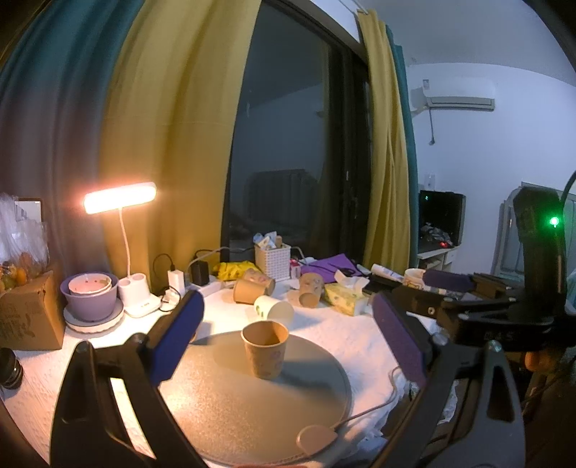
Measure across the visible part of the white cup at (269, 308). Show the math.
Real span ≈ 9.9 cm
Opposite edges: (253, 305), (294, 315)
Span in the image = √((294 − 253)² + (315 − 305)²) = 42 px
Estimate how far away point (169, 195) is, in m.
0.497
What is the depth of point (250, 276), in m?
0.626
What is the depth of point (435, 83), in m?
1.423
